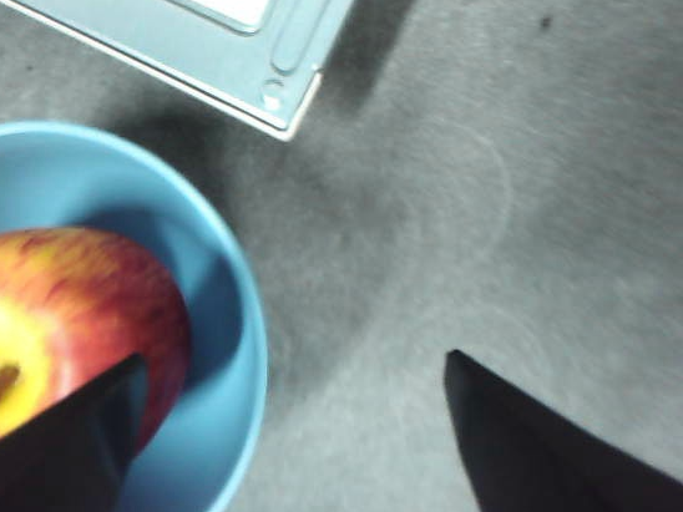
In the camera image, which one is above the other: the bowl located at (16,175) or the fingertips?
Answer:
The bowl located at (16,175)
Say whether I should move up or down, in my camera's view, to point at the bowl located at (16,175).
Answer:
Up
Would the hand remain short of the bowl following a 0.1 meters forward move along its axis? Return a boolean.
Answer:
False
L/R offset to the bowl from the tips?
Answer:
0.083 meters left
